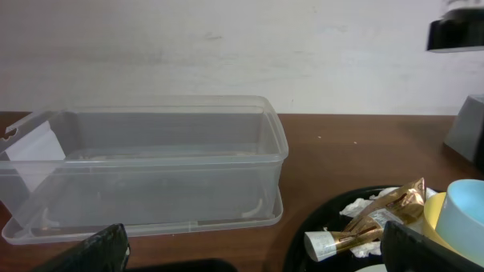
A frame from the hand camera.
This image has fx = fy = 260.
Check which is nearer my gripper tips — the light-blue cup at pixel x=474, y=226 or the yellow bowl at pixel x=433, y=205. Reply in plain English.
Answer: That would be the light-blue cup.
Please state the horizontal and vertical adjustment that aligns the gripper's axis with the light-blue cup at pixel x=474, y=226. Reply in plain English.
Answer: Move the gripper 0.189 m to the right and 0.089 m down.
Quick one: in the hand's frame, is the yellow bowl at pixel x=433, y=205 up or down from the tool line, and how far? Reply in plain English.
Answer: For the arm to point straight at the yellow bowl at pixel x=433, y=205, its up/down shift in gripper coordinates is 0.121 m down.
